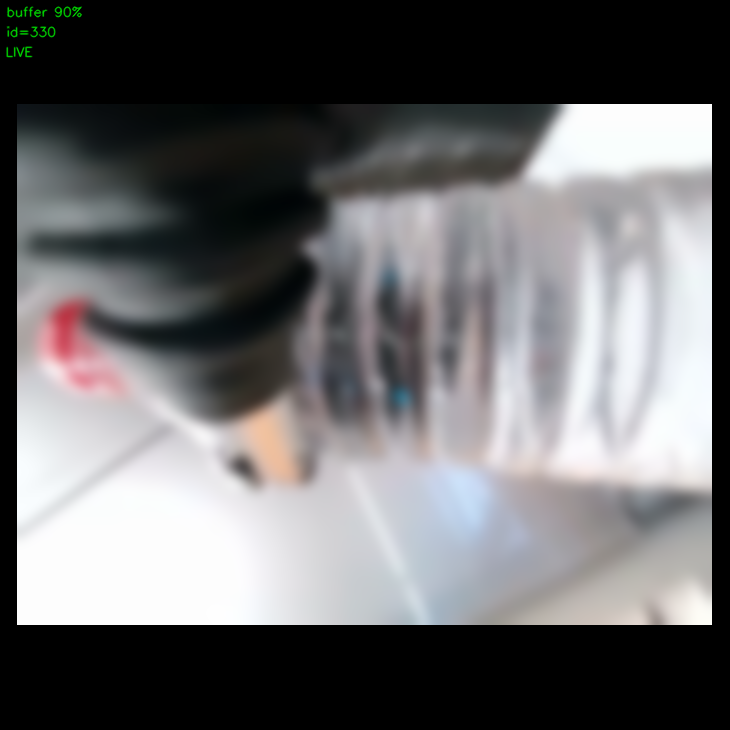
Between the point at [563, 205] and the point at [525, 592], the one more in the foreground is the point at [563, 205].
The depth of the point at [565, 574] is 32.3 centimetres.
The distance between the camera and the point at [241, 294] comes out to 6.9 centimetres.
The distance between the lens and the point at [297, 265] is 8.6 centimetres.
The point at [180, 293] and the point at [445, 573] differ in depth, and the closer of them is the point at [180, 293].
